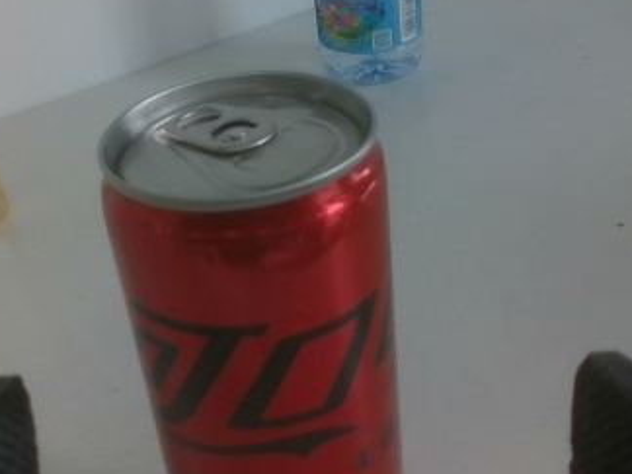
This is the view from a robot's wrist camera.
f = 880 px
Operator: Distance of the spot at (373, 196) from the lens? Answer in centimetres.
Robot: 18cm
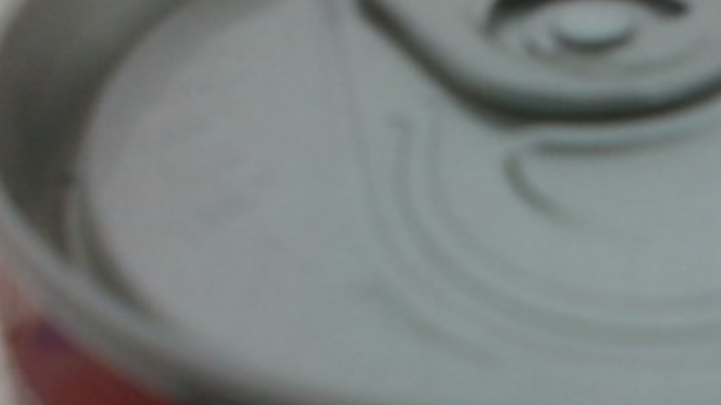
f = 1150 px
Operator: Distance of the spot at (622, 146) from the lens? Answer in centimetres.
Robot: 31cm
